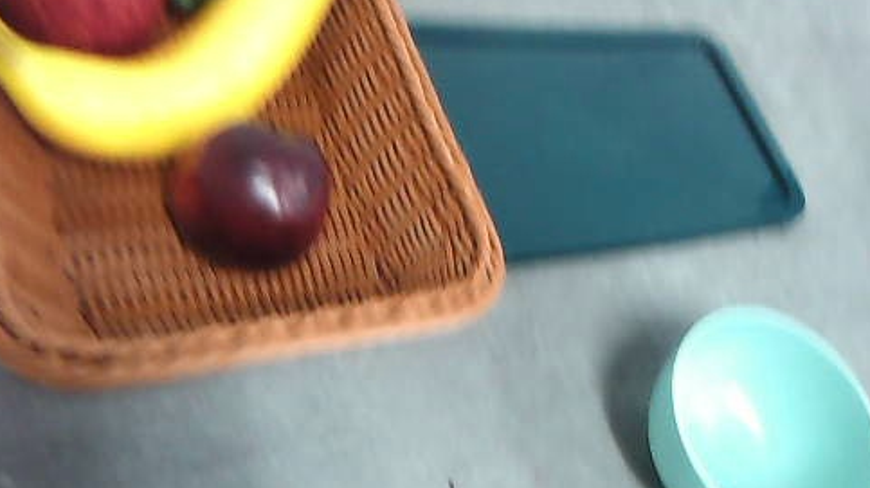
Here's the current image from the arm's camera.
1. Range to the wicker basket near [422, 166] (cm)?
36.8 centimeters.
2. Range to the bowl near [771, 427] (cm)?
45.3 centimeters.
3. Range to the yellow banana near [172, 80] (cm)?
33.6 centimeters.
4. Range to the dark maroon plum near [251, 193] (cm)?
30.6 centimeters.
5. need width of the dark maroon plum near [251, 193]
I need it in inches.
2.5 inches.
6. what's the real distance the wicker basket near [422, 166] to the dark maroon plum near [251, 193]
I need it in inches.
3.5 inches.
